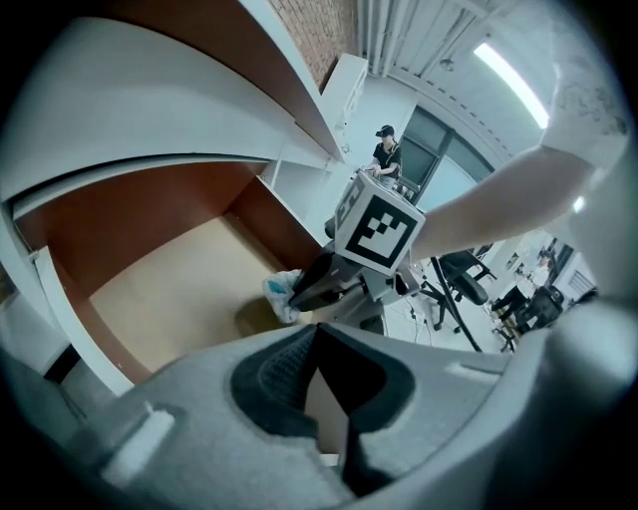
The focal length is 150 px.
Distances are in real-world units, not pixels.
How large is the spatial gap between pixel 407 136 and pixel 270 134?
3.35 meters

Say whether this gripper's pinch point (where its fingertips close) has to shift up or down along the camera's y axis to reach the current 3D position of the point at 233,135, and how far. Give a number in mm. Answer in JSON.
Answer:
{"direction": "up", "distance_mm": 173}

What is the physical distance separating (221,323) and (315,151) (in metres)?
0.49

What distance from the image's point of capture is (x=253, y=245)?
28.6 centimetres

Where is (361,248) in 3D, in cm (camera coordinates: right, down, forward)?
(3.5, -0.3, 12.2)

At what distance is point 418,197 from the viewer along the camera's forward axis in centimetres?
266.8

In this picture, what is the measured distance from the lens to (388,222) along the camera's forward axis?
11.2cm

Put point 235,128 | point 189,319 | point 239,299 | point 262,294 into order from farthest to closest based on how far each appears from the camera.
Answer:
1. point 262,294
2. point 239,299
3. point 189,319
4. point 235,128

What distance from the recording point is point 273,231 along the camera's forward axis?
28.5cm

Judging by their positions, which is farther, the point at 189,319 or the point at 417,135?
the point at 417,135

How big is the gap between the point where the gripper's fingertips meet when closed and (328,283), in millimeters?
67

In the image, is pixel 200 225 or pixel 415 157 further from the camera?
pixel 415 157

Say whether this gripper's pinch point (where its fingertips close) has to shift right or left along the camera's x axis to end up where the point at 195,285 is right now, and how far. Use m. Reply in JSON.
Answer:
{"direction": "left", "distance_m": 0.172}

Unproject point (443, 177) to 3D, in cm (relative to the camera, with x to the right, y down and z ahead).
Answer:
(256.5, -154.7, 241.1)

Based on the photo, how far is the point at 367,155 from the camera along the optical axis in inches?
88.81

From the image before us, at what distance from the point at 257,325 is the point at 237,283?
0.237 ft

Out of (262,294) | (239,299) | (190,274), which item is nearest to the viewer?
(190,274)

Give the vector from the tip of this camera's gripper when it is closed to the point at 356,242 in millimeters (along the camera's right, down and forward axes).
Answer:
(22, -61, 10)

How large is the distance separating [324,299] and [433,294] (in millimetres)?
1603

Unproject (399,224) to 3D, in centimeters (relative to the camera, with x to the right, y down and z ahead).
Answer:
(6.4, -2.2, 11.2)

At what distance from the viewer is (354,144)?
218.7cm

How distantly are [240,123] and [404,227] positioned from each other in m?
0.19

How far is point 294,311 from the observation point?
20.5 cm

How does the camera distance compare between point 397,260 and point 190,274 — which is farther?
point 190,274

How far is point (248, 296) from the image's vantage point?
0.22 meters

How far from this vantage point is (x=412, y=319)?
3.272ft

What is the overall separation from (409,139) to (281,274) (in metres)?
3.45
